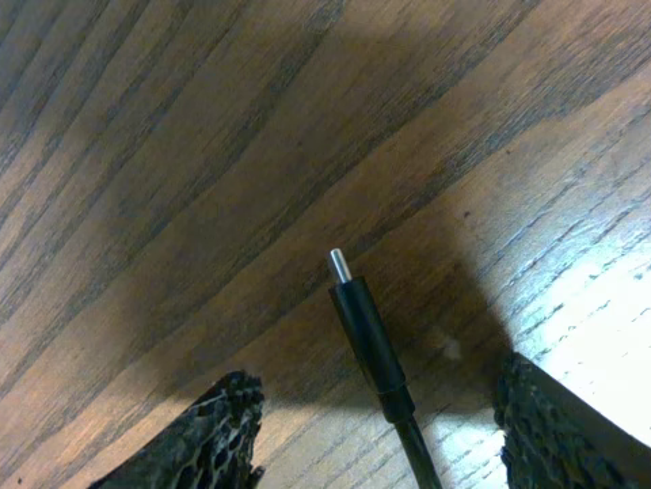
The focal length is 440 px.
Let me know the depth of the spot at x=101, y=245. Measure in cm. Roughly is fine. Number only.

11

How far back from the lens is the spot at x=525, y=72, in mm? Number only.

78

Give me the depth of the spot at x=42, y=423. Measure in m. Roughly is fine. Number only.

0.12

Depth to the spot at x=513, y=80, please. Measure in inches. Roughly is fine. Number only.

3

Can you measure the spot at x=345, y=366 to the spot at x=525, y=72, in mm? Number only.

71

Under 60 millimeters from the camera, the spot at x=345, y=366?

no

